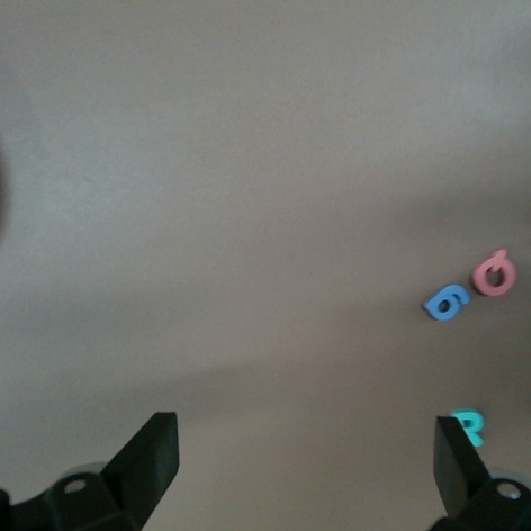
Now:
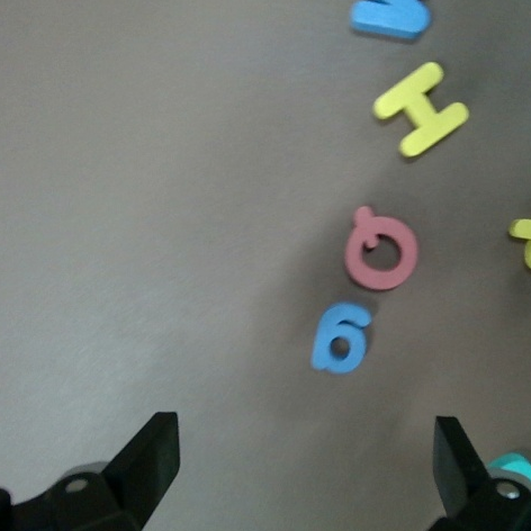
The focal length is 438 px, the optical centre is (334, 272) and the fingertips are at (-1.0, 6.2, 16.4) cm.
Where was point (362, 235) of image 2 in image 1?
[492, 263]
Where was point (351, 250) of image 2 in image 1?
[485, 266]
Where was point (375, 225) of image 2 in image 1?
[501, 262]
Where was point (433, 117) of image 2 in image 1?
out of view
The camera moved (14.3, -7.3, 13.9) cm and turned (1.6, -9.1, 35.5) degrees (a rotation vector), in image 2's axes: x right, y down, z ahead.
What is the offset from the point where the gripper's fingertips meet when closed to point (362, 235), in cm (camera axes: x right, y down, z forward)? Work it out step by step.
Match in image 1: (492, 263)
Lens distortion: small
With the camera's turn undone = (492, 263) rotated by (-1.6, 9.1, -35.5) degrees = (537, 156)
Shift in x = 537 - 362 = 175 px
Pixels from centre = 537 - 334 = 203 px
Depth = (focal length · move right - pixels from centre · move ahead) / shift = (438 · 14.3 - 203 · 13.9) / 175 = (6263.4 - 2821.7) / 175 = 3441.7 / 175 = 19.7 cm
Right of the camera = (x - centre x) · depth / focal length = (362 - 334) · 19.7 / 438 = 1.3 cm
Down from the camera = (y - centre y) · depth / focal length = (235 - 272) · 19.7 / 438 = -1.7 cm
From the fingertips = (right, down, depth) - fingertips = (1.3, -1.7, 19.7) - (-1.0, 6.2, 16.4) = (2.3, -7.9, 3.3) cm
If I closed now, would that point be between the fingertips? no
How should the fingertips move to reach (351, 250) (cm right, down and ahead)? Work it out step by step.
Match in image 1: (485, 266)
Lens distortion: small
With the camera's turn undone = (485, 266) rotated by (-1.6, 9.1, -35.5) degrees = (532, 164)
Shift in x = 532 - 351 = 181 px
Pixels from centre = 532 - 334 = 198 px
Depth = (focal length · move right - pixels from centre · move ahead) / shift = (438 · 14.3 - 198 · 13.9) / 181 = (6263.4 - 2752.2) / 181 = 3511.2 / 181 = 19.4 cm
Right of the camera = (x - centre x) · depth / focal length = (351 - 334) · 19.4 / 438 = 0.8 cm
Down from the camera = (y - centre y) · depth / focal length = (250 - 272) · 19.4 / 438 = -1.0 cm
From the fingertips = (right, down, depth) - fingertips = (0.8, -1.0, 19.4) - (-1.0, 6.2, 16.4) = (1.8, -7.2, 3.0) cm
If I closed now, would that point be between the fingertips? no
